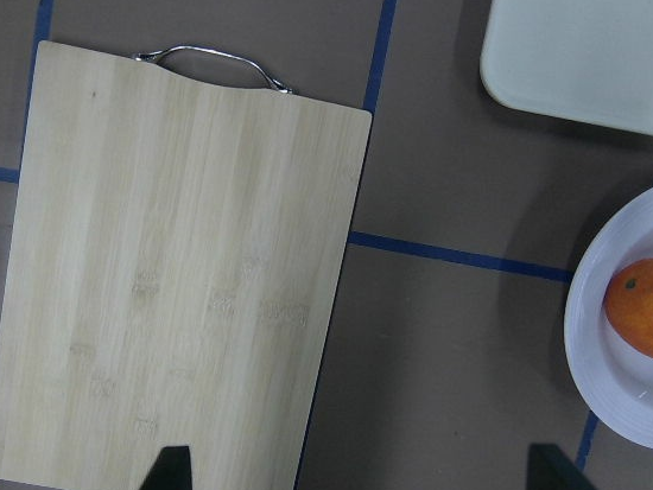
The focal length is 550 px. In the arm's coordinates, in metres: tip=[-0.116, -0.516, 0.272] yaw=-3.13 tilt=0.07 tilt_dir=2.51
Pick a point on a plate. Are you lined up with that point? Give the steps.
Plate: pixel (636, 393)
Spot straight below the gripper: (308, 285)
Error right in the image ≈ 0.261 m
Error up in the image ≈ -0.092 m
Image right, in the arm's axes = (cos(yaw), sin(yaw)) = (cos(-3.13), sin(-3.13)) = (-1.000, -0.012)
Image up, in the arm's axes = (-sin(yaw), cos(yaw)) = (0.012, -1.000)
Move = error right × image right + error up × image up = 0.261 × (-1.000, -0.012) + (-0.092) × (0.012, -1.000) = (-0.262, 0.089) m
Goal = tip + move = (-0.116, -0.516) + (-0.262, 0.089) = (-0.378, -0.427) m
Distance to move = √((-0.262)² + 0.089²) = 0.277 m
Lined up (within 0.02 m)? 0.277 ≥ 0.02, so no
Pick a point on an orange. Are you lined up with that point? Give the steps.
Orange: pixel (647, 294)
Spot straight below the gripper: (308, 285)
Error right in the image ≈ 0.241 m
Error up in the image ≈ -0.004 m
Image right, in the arm's axes = (cos(yaw), sin(yaw)) = (cos(-3.13), sin(-3.13)) = (-1.000, -0.012)
Image up, in the arm's axes = (-sin(yaw), cos(yaw)) = (0.012, -1.000)
Move = error right × image right + error up × image up = 0.241 × (-1.000, -0.012) + (-0.004) × (0.012, -1.000) = (-0.241, 0.001) m
Goal = tip + move = (-0.116, -0.516) + (-0.241, 0.001) = (-0.357, -0.515) m
Distance to move = √((-0.241)² + 0.001²) = 0.241 m
Lined up (within 0.02 m)? 0.241 ≥ 0.02, so no
